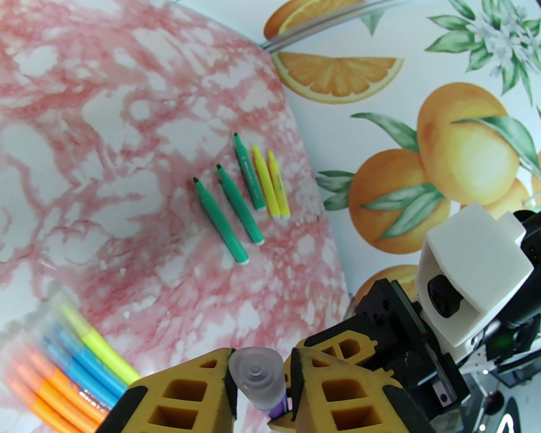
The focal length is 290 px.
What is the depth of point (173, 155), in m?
0.301
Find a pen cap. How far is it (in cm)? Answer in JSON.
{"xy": [256, 368], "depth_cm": 7.3}
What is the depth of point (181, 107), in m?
0.328
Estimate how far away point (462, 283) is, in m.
0.072
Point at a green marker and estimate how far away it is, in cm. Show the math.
Location: (228, 185)
Opposite edges: (217, 165), (261, 244)
Apparent span = √((261 - 217)² + (244 - 165)²) = 90 px
Real span ≈ 12.0 cm
Distance = focal length · real span / apparent span = 290 · 12.0 / 90 = 38.7 cm
